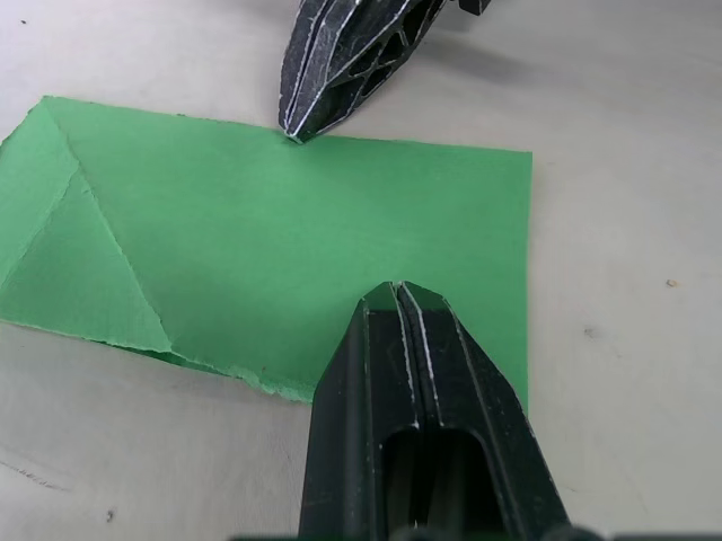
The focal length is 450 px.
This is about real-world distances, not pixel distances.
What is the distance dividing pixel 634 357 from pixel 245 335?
85 mm

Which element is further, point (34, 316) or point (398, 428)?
point (34, 316)

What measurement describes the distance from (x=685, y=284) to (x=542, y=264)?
0.115ft

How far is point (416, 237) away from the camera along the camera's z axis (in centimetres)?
10.8

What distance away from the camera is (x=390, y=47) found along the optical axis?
0.379ft

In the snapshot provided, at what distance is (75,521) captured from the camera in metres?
0.080

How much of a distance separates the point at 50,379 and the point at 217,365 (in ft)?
0.121

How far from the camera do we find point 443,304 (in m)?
0.079

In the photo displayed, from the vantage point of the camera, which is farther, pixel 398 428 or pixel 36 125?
pixel 36 125

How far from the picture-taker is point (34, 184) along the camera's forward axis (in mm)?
110

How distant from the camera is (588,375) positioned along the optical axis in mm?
95

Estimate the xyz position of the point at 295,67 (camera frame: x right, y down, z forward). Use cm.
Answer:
(-1.7, -5.2, 11.3)

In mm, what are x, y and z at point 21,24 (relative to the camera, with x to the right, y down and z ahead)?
(-116, -84, 150)

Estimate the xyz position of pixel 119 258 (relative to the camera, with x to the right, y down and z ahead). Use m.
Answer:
(-0.054, -0.002, 0.099)

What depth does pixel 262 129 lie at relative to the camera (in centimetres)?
12.5

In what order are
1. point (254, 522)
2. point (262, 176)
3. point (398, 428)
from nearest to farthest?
point (398, 428)
point (254, 522)
point (262, 176)

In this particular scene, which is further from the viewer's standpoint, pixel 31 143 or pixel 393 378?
pixel 31 143

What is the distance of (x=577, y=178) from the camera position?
0.392 ft

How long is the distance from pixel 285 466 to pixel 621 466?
66 mm

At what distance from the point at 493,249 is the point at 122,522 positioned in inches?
3.76

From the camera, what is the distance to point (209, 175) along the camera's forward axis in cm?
11.4

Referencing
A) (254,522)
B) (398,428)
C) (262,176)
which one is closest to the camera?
(398,428)
